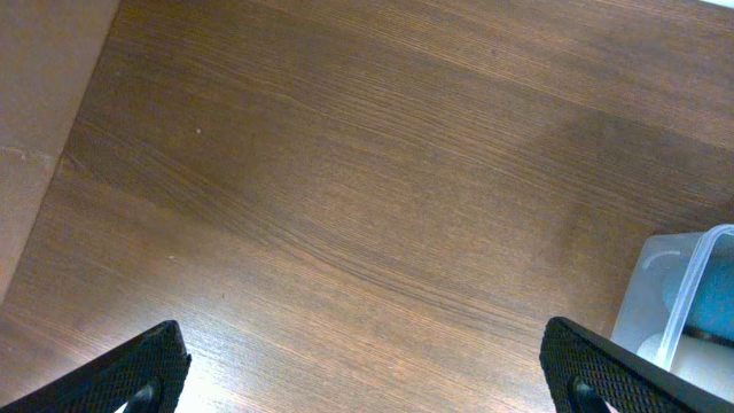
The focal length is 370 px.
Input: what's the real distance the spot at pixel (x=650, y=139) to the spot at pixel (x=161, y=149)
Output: 22.5 in
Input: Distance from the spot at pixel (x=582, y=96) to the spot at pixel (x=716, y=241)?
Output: Close to 7.5 in.
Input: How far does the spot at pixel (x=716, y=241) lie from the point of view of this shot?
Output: 12.4 in from the camera.
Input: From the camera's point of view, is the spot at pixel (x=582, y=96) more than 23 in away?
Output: nope
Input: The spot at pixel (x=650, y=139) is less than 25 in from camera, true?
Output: yep
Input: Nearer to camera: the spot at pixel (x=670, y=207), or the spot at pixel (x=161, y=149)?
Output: The spot at pixel (x=670, y=207), by the look of it.
